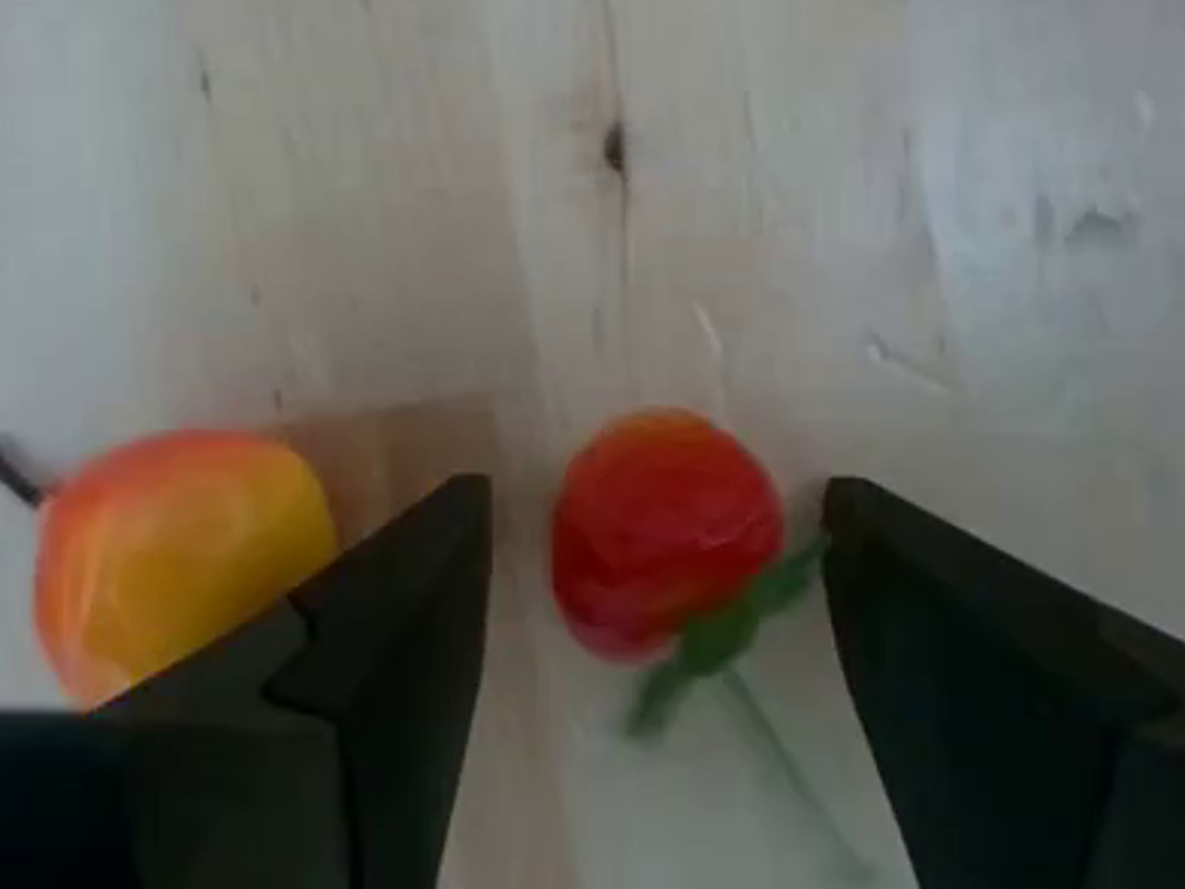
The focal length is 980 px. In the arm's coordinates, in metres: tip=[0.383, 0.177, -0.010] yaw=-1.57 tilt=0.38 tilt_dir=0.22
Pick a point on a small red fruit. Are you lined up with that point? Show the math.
Small red fruit: at (663, 530)
Where the gripper would land: (661, 513)
Error right in the image ≈ 0.000 m
Error up in the image ≈ -0.001 m
Image right, in the arm's axes = (cos(yaw), sin(yaw)) = (cos(-1.57), sin(-1.57)) = (0.001, -1.000)
Image up, in the arm's axes = (-sin(yaw), cos(yaw)) = (1.000, 0.001)
Move = error right × image right + error up × image up = 0.000 × (0.001, -1.000) + (-0.001) × (1.000, 0.001) = (-0.001, 0.000) m
Goal = tip + move = (0.383, 0.177) + (-0.001, 0.000) = (0.382, 0.177) m
Length of the move = √((-0.001)² + 0.000²) = 0.001 m
Lined up (within 0.02 m)? 0.001 < 0.02, so yes
